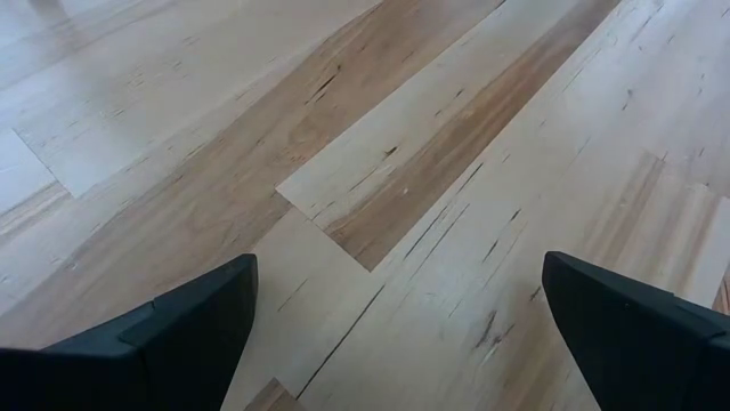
Q: What's the length of the vector from point column 521, row 235 to point column 411, row 256?
(A) 40 mm
(B) 62 mm
A: A
Q: From where this photo was taken, how far away is point column 355, row 117?
(A) 148 mm
(B) 98 mm
A: A
Q: Find the real distance, not the image one, between point column 70, row 40 and point column 386, row 138.
(A) 300 mm
(B) 623 mm
(C) 144 mm
(D) 1294 mm
A: C
